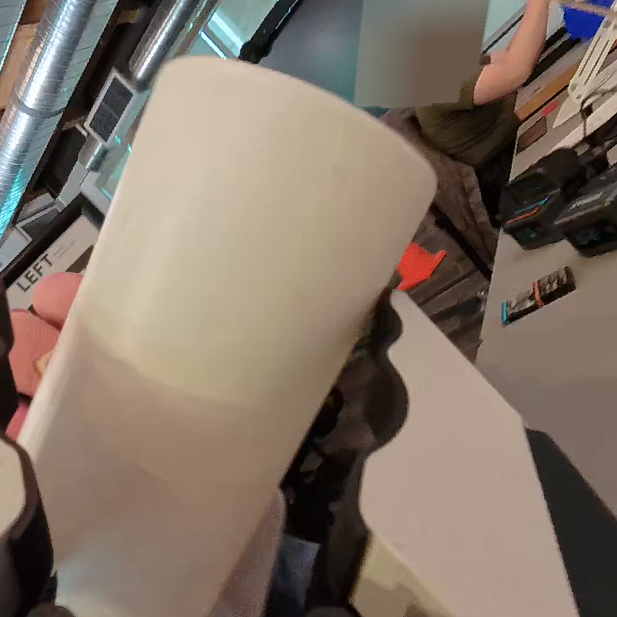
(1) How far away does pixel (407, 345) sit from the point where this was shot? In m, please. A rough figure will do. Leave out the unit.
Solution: 0.11
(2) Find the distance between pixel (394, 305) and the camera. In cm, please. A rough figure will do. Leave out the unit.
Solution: 13
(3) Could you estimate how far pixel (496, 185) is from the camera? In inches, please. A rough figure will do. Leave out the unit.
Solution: 83
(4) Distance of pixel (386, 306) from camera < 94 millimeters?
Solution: no
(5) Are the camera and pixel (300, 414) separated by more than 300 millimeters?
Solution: no
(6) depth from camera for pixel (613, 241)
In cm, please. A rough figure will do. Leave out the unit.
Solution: 68
